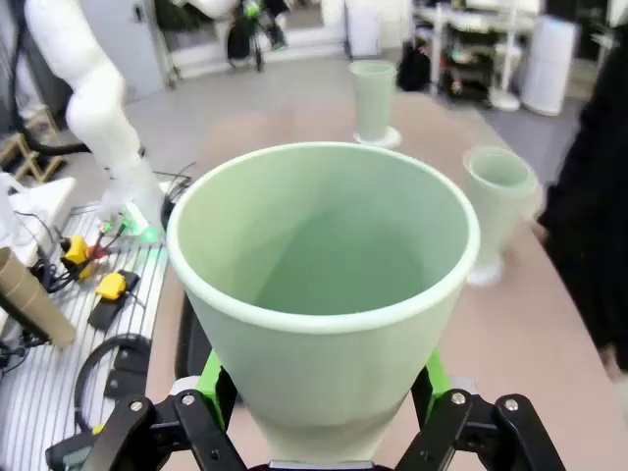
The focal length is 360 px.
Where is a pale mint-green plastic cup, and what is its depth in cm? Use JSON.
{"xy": [374, 76], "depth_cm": 60.1}
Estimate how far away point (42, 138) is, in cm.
244.2
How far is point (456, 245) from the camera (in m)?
0.087
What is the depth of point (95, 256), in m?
0.738
